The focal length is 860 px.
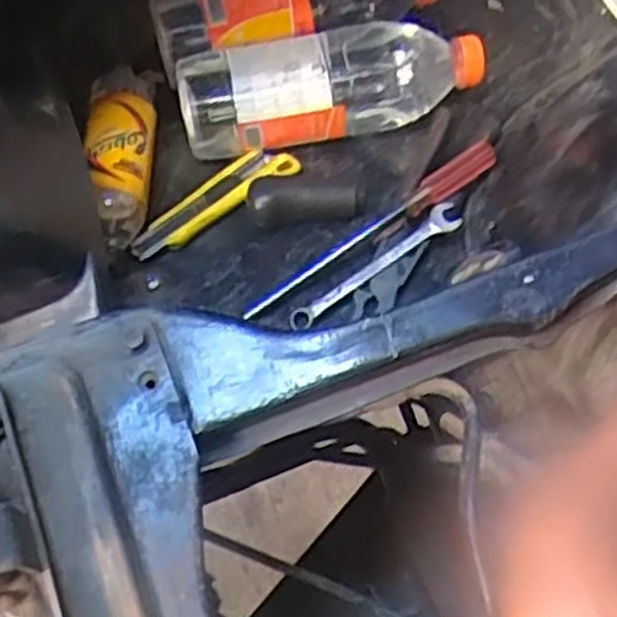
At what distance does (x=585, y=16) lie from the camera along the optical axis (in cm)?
77.5

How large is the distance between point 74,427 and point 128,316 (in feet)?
0.209

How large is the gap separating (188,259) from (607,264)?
355 millimetres

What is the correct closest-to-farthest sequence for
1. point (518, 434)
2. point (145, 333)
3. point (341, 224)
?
1. point (145, 333)
2. point (518, 434)
3. point (341, 224)

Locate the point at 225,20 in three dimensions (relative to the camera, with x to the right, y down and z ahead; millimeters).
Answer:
(-68, -237, 717)

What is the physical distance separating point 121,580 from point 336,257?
343 millimetres

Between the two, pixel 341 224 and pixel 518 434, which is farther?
pixel 341 224

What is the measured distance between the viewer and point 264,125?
698mm

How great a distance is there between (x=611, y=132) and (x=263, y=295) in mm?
273

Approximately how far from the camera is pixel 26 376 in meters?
0.422

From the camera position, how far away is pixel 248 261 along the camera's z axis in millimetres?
694

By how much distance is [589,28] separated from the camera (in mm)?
770

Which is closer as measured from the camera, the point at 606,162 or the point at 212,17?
the point at 606,162

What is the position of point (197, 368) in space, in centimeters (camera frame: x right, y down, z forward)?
(-5.6, 3.0, 43.1)

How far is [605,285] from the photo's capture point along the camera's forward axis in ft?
1.485

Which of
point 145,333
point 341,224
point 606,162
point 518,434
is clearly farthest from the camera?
point 341,224

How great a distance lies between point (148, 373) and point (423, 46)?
0.414 meters

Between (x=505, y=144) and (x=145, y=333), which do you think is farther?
(x=505, y=144)

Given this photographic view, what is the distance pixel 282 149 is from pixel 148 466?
1.258 ft

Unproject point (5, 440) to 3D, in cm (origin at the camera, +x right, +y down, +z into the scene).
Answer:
(-14.3, 6.2, 40.2)

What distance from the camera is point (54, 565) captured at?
15.21 inches

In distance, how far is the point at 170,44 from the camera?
2.375ft

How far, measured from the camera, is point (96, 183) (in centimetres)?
67.4
